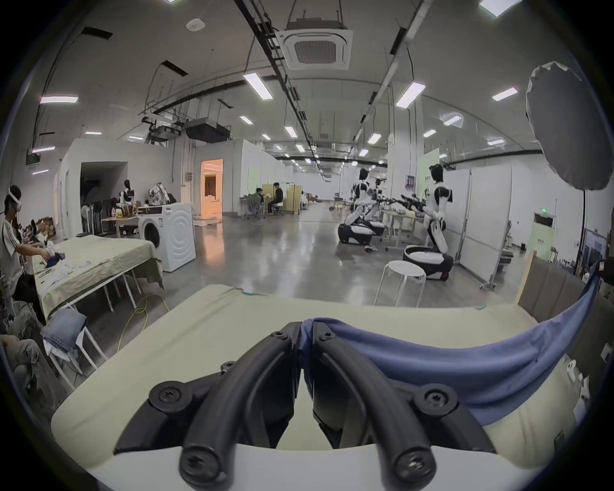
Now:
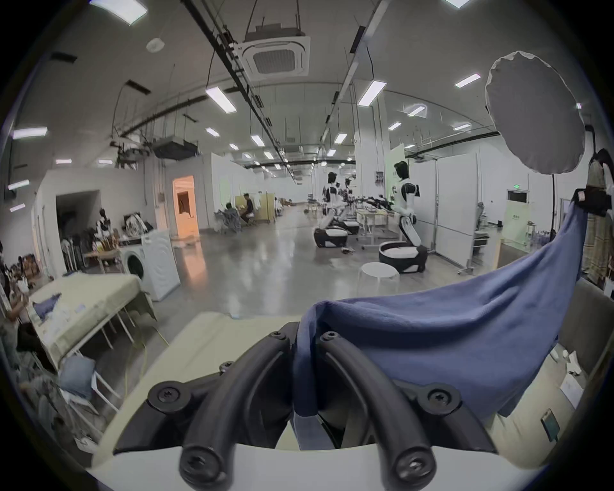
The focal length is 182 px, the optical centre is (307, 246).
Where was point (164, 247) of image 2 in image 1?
[184, 220]
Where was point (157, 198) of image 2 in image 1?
[184, 177]
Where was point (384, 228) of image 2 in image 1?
[409, 234]
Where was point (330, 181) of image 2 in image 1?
[361, 178]
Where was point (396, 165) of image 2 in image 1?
[431, 167]
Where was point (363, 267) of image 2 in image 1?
[390, 264]
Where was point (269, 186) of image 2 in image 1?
[297, 179]
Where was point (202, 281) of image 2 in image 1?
[218, 261]
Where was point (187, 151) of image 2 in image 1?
[219, 134]
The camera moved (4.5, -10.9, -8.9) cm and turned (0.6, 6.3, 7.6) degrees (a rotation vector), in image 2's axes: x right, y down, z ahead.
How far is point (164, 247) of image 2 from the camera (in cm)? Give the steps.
Match in image 1: (184, 220)
Lens distortion: too large to triangulate
Estimated depth ≈ 195.4 cm
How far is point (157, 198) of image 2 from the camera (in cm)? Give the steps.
Match in image 1: (184, 177)
Lens distortion: too large to triangulate
Estimated depth ≈ 531.5 cm
